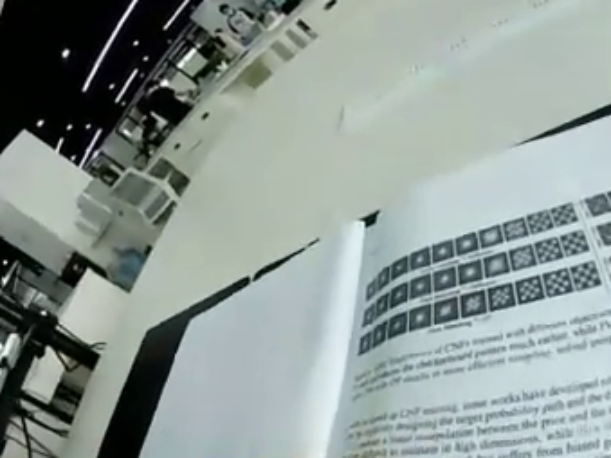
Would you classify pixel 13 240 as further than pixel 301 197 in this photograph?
Yes

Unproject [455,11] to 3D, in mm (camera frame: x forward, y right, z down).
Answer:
(322, 157, -226)

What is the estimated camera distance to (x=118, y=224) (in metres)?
3.35

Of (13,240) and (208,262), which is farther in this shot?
(13,240)

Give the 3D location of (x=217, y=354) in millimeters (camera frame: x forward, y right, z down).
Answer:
(222, -54, 77)

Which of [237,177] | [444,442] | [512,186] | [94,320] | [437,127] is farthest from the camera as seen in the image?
[94,320]

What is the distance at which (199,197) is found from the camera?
23.01 inches

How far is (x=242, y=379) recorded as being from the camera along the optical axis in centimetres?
18.3

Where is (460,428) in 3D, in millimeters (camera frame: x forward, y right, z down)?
(85, 43, 50)

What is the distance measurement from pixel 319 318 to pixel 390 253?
0.135ft

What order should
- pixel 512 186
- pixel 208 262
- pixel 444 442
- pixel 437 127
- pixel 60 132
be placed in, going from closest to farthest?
pixel 444 442 < pixel 512 186 < pixel 437 127 < pixel 208 262 < pixel 60 132

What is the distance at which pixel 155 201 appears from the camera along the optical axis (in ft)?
9.80

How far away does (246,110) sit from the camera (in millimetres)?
819

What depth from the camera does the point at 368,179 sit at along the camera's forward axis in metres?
0.23

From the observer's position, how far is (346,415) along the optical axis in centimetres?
11.5

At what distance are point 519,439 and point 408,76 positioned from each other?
285 mm

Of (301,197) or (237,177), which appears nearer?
(301,197)

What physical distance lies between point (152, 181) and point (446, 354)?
306.6cm

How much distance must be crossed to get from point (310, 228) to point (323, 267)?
0.06 meters

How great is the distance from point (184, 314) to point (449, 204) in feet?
0.83

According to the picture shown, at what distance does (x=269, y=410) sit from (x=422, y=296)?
0.266ft

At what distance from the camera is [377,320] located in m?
0.13

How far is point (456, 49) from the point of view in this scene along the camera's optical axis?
0.26m
